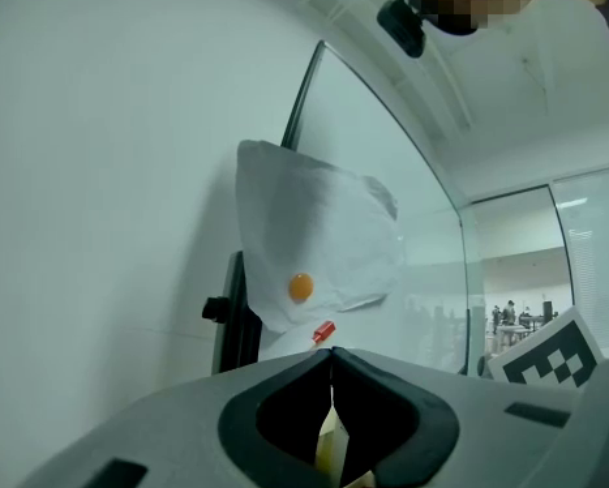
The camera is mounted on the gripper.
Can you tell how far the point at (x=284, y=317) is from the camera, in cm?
Approx. 20.8 cm.
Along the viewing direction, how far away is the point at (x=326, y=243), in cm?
Approx. 26.1 cm.
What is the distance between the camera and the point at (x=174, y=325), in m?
Approx. 0.404 m.
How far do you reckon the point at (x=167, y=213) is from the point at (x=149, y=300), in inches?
Approx. 8.3 in.
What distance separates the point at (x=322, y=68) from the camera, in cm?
Approx. 35.1 cm.
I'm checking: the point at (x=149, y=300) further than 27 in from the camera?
No.
